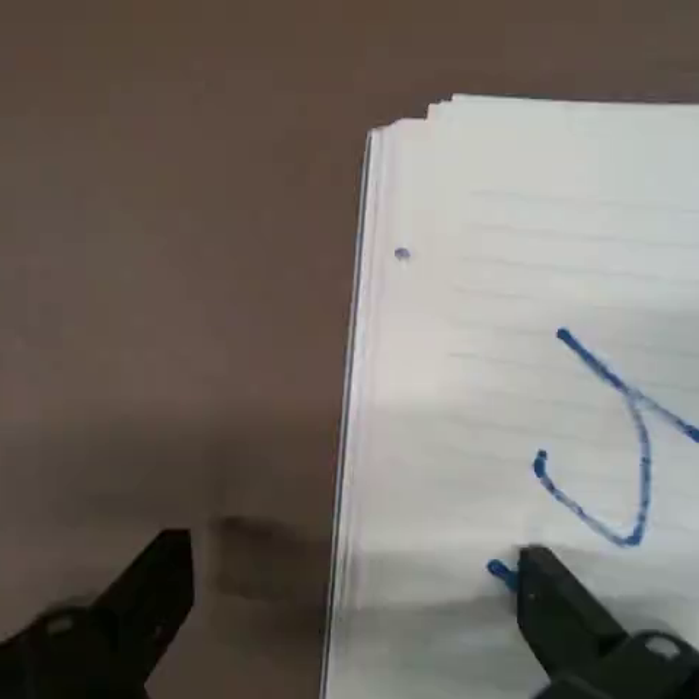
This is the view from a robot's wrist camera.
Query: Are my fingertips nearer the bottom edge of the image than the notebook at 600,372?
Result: Yes.
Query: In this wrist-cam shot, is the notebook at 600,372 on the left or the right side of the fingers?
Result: Right, judging by the image.
